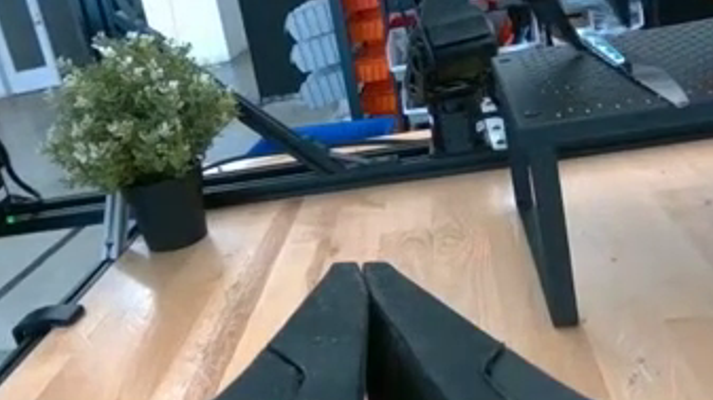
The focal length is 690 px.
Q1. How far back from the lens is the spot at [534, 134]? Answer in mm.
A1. 400 millimeters

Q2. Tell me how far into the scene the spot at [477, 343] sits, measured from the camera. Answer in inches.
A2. 3.0 inches

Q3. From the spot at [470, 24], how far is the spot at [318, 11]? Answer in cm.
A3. 228.0 centimeters

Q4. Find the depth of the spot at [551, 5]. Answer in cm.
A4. 53.2 centimeters

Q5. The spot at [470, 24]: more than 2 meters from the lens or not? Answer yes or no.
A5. No

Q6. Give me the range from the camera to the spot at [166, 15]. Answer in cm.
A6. 516.1 centimeters

